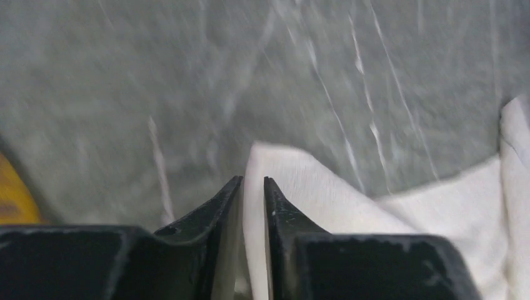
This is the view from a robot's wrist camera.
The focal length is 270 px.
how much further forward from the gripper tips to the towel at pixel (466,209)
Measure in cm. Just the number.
7.7
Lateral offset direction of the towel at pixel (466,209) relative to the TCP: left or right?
right
